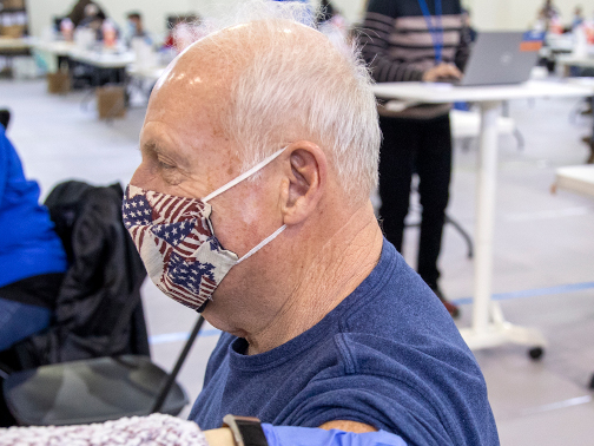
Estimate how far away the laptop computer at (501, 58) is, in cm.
344.5
